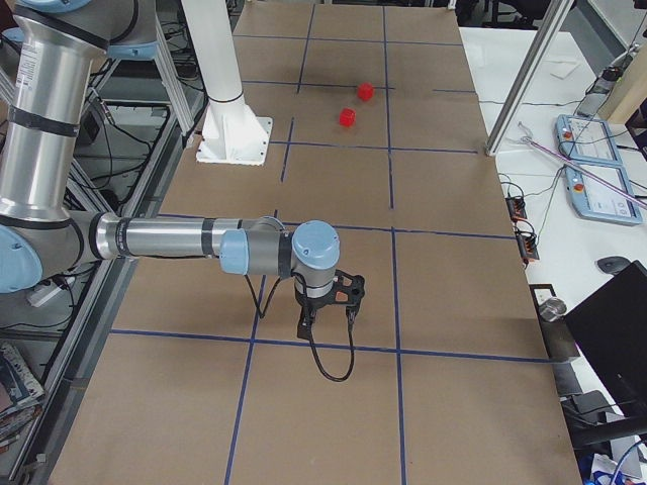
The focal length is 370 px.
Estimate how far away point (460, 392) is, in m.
0.947
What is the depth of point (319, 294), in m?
0.687
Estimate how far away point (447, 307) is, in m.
1.084
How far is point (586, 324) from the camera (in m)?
0.935
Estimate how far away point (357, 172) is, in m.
1.394
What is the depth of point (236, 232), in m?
0.615
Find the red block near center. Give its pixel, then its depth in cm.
(347, 116), 151.8 cm
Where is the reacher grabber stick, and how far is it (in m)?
(528, 138), 1.645 m
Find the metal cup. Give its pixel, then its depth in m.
(551, 309), 1.086 m
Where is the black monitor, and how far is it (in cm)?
(610, 328), 85.8 cm
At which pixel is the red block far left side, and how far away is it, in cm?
(365, 90), 162.0 cm
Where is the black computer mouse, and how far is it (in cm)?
(612, 265), 125.7 cm
